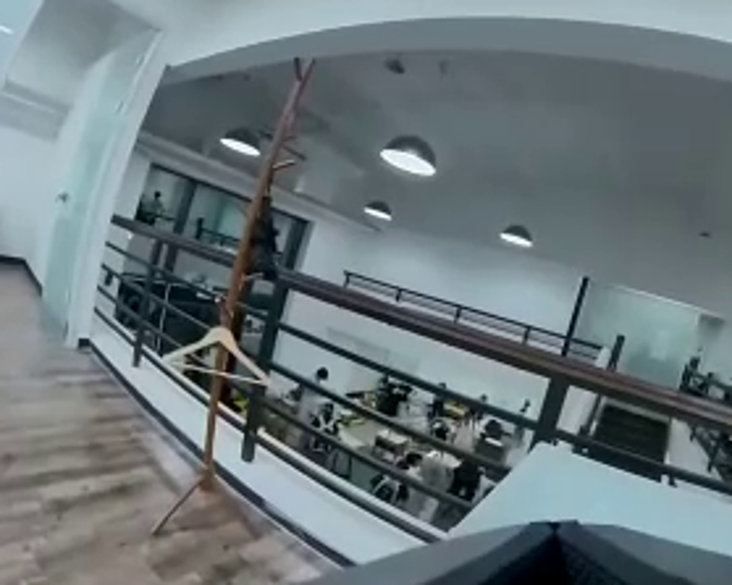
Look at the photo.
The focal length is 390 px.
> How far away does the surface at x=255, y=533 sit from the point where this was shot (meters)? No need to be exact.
1.47 meters
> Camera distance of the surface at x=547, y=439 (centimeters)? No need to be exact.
106 centimeters
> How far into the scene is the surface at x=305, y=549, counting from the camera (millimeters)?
1427 millimeters
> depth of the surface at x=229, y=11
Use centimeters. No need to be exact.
269 centimeters
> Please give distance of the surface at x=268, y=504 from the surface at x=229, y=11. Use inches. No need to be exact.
119 inches
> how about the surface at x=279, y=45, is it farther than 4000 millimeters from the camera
no
